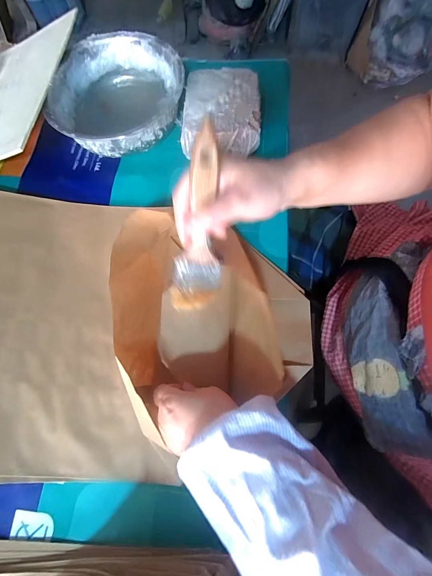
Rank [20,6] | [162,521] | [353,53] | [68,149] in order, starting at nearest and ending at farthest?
[162,521] < [68,149] < [353,53] < [20,6]

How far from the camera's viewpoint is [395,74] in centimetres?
122.0

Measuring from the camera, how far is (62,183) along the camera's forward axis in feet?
1.543

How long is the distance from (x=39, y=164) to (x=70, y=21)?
0.765 ft

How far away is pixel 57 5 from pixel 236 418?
7.628 feet

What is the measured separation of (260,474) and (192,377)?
0.456ft

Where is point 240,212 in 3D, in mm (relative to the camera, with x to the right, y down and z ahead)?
(20, -63, 238)

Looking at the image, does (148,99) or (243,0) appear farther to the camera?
(243,0)

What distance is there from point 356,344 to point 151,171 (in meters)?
0.400

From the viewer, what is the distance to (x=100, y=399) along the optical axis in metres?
0.359

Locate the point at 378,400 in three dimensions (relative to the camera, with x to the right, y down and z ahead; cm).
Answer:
(17.9, 12.4, 32.1)

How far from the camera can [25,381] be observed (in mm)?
348

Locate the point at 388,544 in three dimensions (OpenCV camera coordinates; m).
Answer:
(0.120, 0.179, 0.204)

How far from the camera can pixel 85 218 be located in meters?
0.441

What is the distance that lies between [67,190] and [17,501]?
437 millimetres

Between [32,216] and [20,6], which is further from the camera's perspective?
[20,6]

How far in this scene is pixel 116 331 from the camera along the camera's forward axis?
1.026ft

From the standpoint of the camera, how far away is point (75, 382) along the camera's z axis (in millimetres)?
360

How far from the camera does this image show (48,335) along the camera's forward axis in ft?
1.213

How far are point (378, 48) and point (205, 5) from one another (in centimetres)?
87.2

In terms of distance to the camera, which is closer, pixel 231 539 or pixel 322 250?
pixel 231 539

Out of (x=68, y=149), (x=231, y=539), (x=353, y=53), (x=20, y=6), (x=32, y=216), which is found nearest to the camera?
(x=231, y=539)

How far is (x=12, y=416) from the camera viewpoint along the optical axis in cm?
33.4
